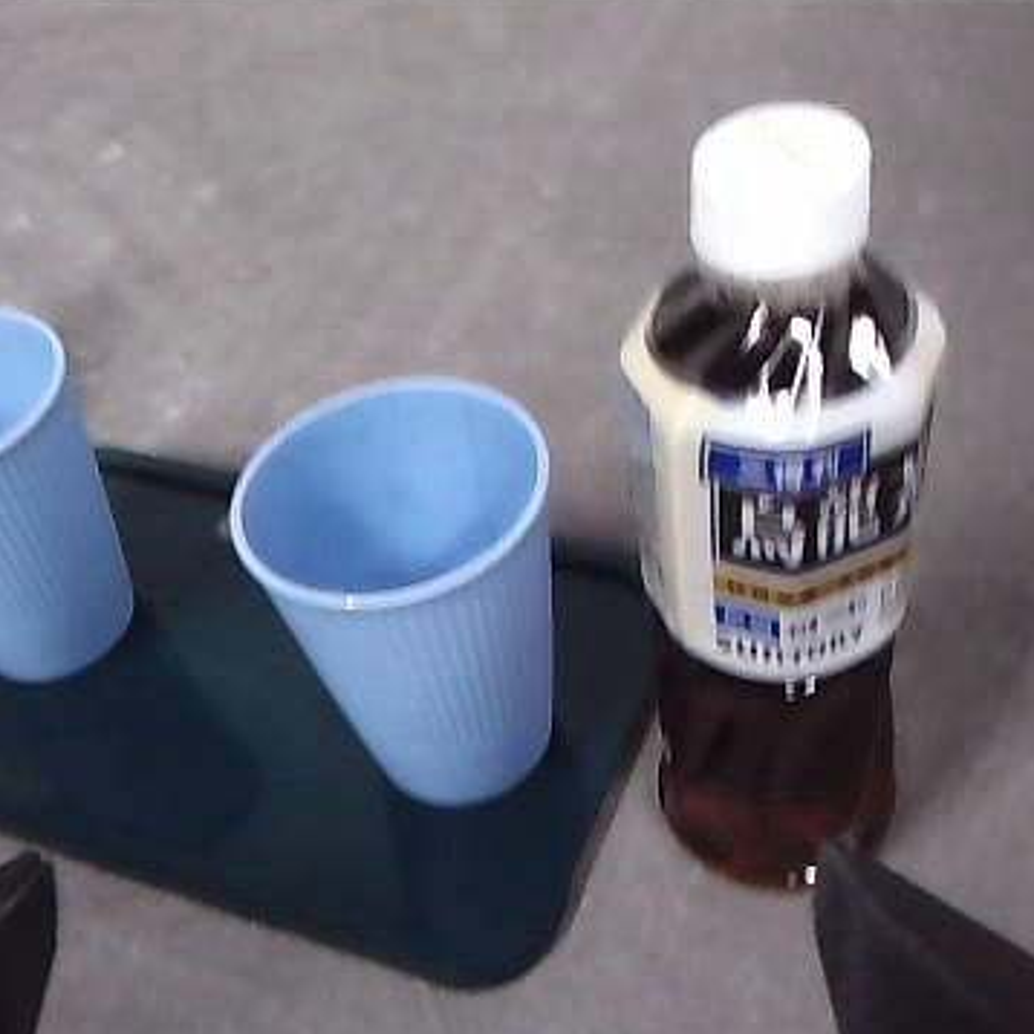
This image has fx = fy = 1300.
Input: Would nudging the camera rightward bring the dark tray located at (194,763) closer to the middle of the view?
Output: no
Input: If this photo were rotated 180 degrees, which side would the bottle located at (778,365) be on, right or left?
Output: left
